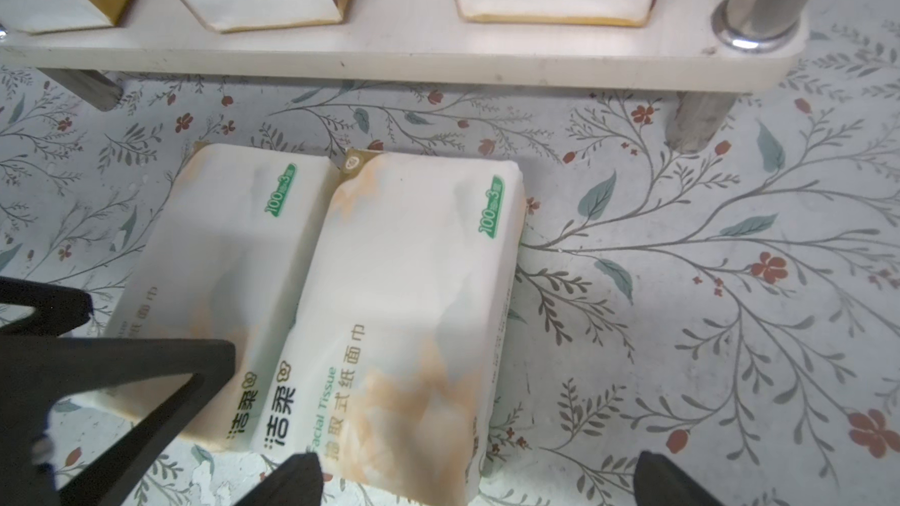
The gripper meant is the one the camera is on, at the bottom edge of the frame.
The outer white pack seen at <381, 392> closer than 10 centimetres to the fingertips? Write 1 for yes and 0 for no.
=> 1
